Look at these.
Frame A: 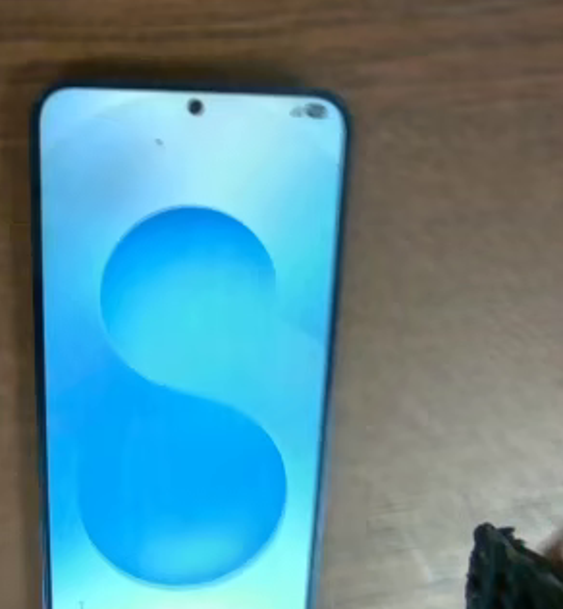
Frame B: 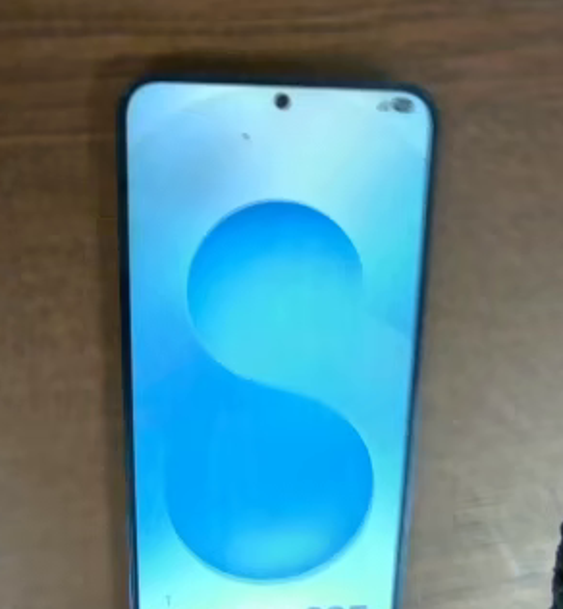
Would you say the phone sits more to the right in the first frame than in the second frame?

No.

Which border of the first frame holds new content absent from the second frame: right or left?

Right.

